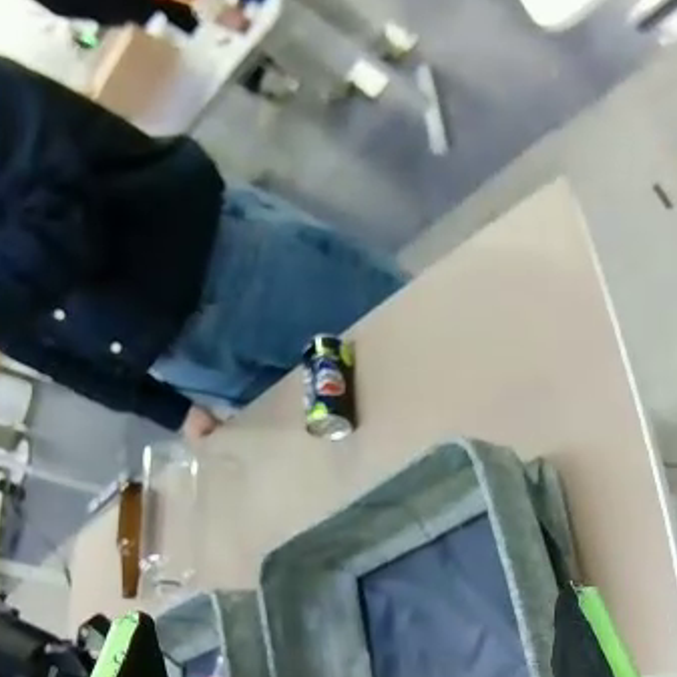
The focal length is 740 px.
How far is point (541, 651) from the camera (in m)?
0.459
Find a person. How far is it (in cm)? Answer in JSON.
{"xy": [53, 215], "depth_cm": 72.3}
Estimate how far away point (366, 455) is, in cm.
78.9
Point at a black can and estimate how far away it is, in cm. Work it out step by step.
Pixel: (328, 386)
Edges: (328, 336), (332, 438)
Apparent size = √((332 − 328)² + (438 − 336)²) = 102 px
Physical size ≈ 11.9 cm
Depth = focal length × physical size ÷ apparent size = 740 × 11.9 ÷ 102 = 86.3 cm
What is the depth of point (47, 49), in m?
3.799
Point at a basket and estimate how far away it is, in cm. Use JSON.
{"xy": [493, 479], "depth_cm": 51.0}
